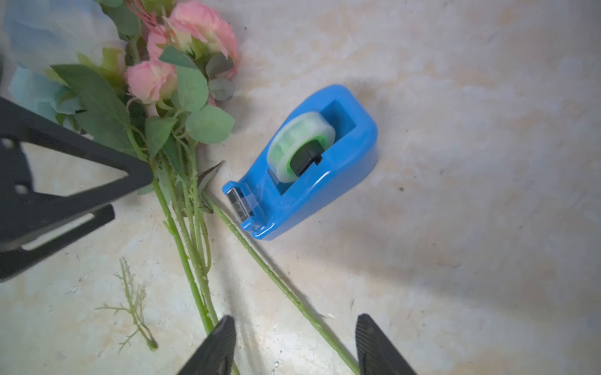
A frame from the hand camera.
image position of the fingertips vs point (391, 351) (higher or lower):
higher
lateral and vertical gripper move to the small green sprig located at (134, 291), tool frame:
0.170 m left, 0.094 m down
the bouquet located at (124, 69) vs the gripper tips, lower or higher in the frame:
higher
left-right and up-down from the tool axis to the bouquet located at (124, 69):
0.144 m left, 0.096 m up
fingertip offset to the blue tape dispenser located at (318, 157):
0.012 m right, 0.048 m up, 0.064 m forward
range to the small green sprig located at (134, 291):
0.219 m
